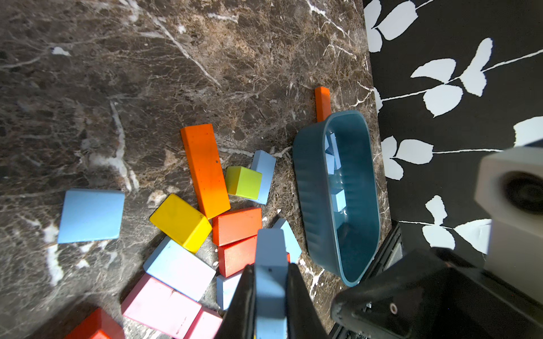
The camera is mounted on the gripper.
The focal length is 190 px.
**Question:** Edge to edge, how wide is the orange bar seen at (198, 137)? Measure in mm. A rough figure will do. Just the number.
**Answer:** 30

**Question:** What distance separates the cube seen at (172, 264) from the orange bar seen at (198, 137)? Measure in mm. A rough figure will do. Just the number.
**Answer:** 110

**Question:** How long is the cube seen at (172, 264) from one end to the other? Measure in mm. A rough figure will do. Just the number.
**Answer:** 61

